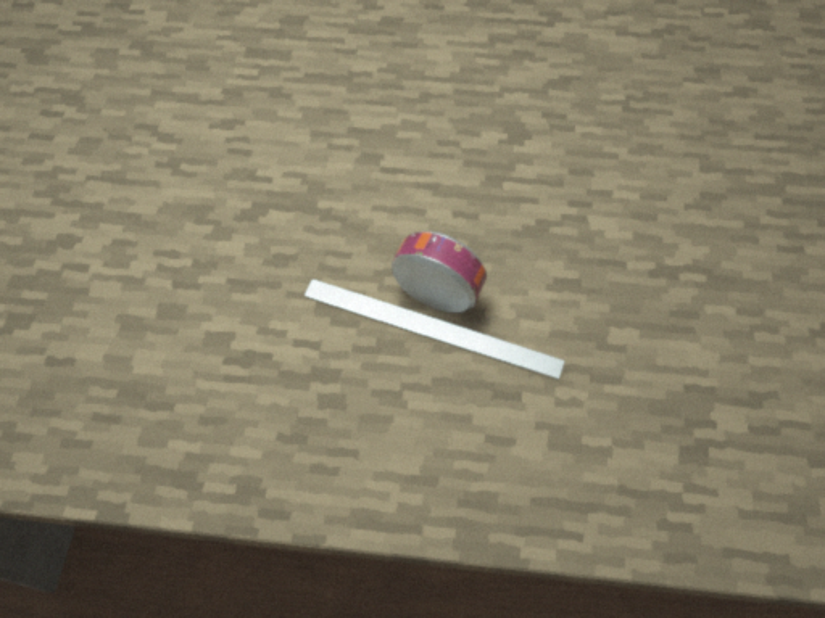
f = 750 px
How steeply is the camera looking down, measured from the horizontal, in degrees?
62 degrees
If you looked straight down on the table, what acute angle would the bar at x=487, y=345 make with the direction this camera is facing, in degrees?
68 degrees
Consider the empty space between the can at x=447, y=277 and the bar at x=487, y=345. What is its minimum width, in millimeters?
11 millimeters
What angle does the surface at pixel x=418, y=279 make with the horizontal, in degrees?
90 degrees
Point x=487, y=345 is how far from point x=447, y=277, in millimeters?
84 millimeters
